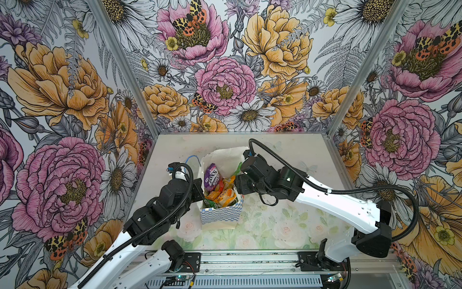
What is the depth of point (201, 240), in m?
0.809
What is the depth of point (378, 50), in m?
0.843
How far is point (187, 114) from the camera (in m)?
1.145
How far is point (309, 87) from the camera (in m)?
1.025
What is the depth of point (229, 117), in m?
1.170
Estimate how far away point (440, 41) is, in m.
0.605
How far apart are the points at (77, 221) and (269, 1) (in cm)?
110.3
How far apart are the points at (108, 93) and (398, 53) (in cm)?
124.6
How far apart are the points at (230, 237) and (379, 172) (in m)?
0.763
